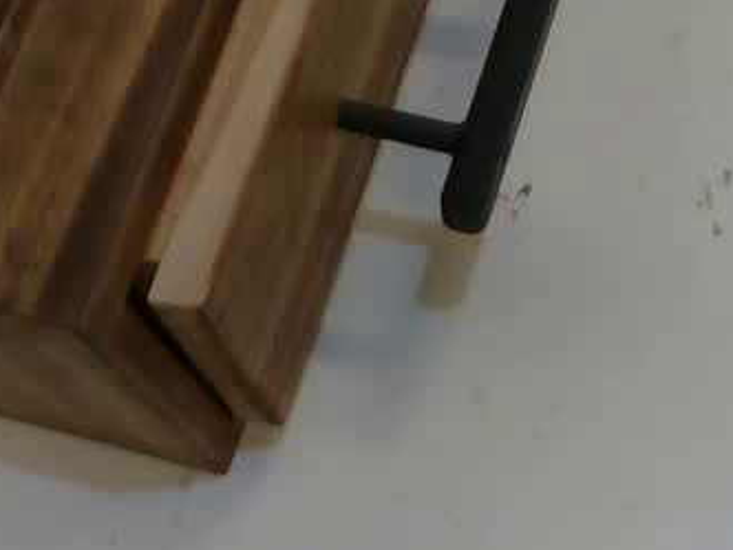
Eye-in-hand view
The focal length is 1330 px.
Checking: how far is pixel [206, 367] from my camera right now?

40.8 cm.

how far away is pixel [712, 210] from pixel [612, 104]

5.6 cm.

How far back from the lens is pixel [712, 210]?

47.3 cm.

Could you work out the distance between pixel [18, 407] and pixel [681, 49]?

27.2 cm.

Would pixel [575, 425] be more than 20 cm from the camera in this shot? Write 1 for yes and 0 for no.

1

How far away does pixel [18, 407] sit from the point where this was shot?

46.5 cm.

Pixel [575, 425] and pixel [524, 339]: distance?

3.6 cm.

